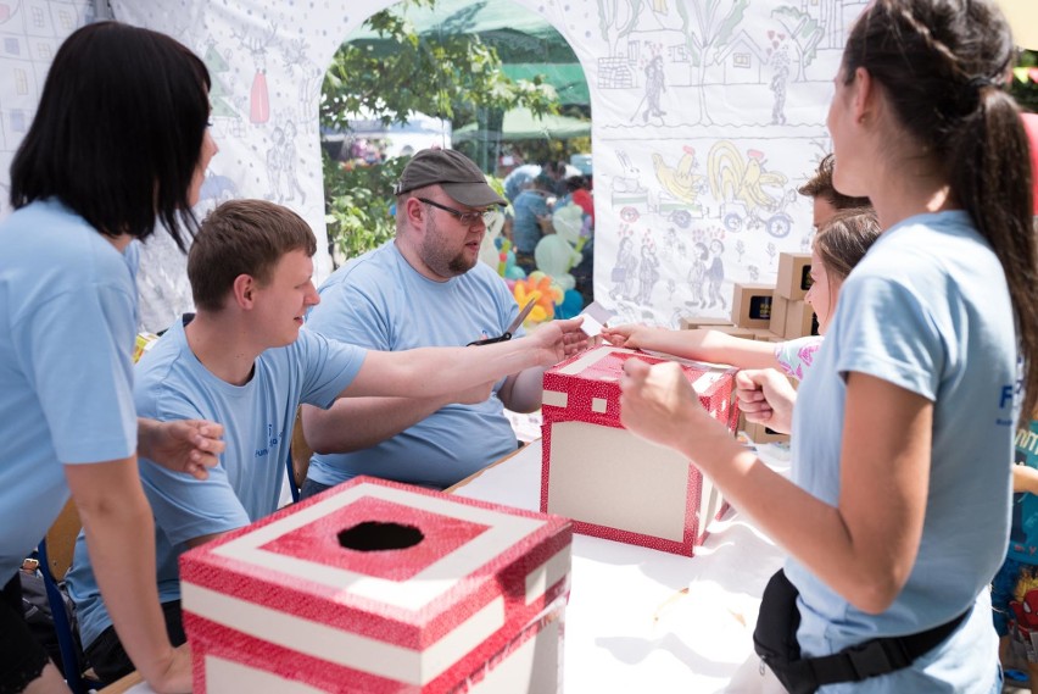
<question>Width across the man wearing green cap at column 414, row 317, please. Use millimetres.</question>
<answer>563 mm.</answer>
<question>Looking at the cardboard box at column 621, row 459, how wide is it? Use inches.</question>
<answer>16.3 in.</answer>
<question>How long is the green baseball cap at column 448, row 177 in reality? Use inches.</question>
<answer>10.3 in.</answer>
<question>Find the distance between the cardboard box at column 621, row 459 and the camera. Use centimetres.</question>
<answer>213.3 cm.</answer>
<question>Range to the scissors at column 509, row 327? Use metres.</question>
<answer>2.966 m.</answer>
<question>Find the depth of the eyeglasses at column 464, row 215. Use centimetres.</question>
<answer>289.0 cm.</answer>
